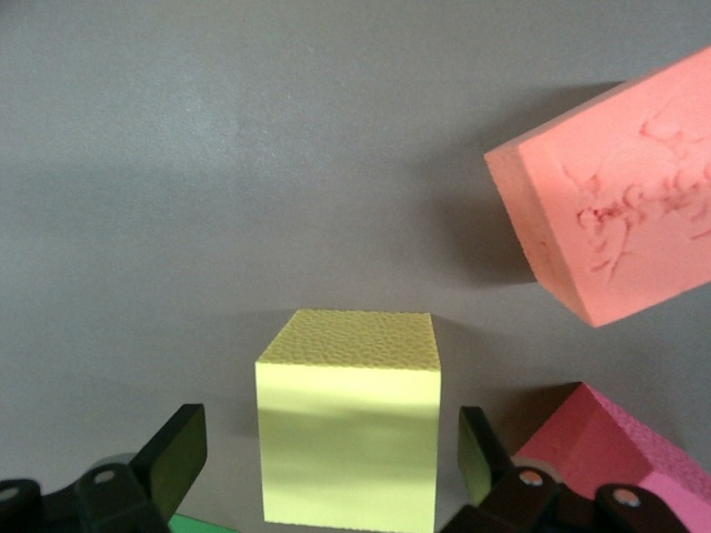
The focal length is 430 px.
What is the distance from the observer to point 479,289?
0.188 meters

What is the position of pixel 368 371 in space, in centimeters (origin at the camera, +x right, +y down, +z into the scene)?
(0.3, 3.1, 13.4)

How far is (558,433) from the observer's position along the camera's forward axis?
186 millimetres

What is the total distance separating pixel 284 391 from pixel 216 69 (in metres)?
0.136

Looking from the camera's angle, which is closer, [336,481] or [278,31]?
[336,481]

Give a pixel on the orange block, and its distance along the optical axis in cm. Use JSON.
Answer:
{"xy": [617, 217], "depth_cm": 12.2}

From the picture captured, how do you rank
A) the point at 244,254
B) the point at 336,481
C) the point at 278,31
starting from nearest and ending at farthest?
the point at 336,481
the point at 278,31
the point at 244,254

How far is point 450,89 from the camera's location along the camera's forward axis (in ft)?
0.565

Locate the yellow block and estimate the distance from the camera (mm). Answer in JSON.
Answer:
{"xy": [347, 428], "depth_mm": 138}

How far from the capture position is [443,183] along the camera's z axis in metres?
0.181

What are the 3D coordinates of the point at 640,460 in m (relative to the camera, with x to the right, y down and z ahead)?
(0.094, 0.063, 0.143)

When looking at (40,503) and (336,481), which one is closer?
(40,503)

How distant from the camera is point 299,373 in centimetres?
13.7

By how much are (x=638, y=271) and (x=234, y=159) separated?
6.20 inches

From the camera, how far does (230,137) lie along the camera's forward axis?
7.31 inches

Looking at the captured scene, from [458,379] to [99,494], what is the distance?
14.5cm

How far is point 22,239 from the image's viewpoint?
0.207m

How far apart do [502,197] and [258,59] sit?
11.6cm

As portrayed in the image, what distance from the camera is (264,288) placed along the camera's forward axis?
19.9 centimetres
